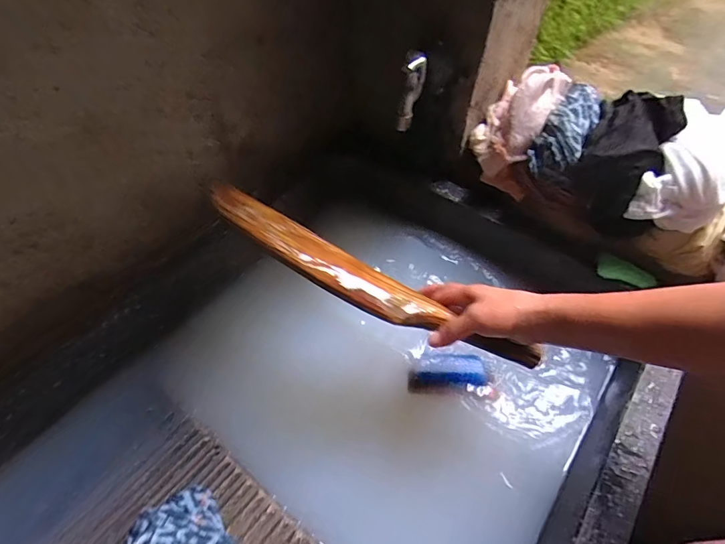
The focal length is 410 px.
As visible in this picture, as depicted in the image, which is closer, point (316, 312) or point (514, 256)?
point (316, 312)

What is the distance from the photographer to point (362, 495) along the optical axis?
18.48 inches

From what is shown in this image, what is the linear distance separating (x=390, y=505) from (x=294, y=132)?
20.43 inches

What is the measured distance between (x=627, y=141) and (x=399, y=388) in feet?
1.332

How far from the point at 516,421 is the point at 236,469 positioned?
33.4 centimetres

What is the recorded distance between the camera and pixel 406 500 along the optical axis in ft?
1.536

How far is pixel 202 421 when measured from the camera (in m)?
0.497

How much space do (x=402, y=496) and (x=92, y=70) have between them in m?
0.532

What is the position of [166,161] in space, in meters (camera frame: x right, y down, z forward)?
(-0.226, -0.128, 0.476)

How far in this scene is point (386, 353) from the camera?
1.793 feet

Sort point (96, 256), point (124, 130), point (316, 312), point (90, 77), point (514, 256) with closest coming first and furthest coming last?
1. point (90, 77)
2. point (124, 130)
3. point (96, 256)
4. point (316, 312)
5. point (514, 256)

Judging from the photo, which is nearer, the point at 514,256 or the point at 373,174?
the point at 514,256

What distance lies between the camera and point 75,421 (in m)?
0.511

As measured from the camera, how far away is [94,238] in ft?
1.490

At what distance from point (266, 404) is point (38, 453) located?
0.270 metres

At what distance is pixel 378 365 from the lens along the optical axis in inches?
21.30

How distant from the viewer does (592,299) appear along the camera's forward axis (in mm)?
372

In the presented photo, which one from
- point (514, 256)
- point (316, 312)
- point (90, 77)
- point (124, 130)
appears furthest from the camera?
point (514, 256)

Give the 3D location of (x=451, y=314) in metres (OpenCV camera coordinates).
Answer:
(0.093, 0.044, 0.432)

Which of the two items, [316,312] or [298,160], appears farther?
[298,160]

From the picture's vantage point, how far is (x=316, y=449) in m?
0.491

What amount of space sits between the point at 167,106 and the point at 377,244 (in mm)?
351

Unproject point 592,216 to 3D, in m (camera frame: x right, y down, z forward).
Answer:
(0.303, -0.073, 0.543)
